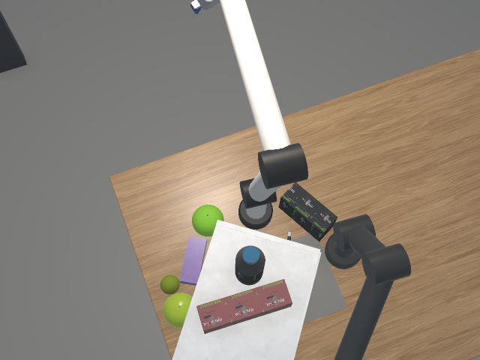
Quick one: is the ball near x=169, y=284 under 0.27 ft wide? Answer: yes
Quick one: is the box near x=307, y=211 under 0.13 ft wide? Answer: no
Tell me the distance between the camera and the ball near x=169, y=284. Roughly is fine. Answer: 5 ft
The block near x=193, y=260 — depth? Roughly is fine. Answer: 5 ft
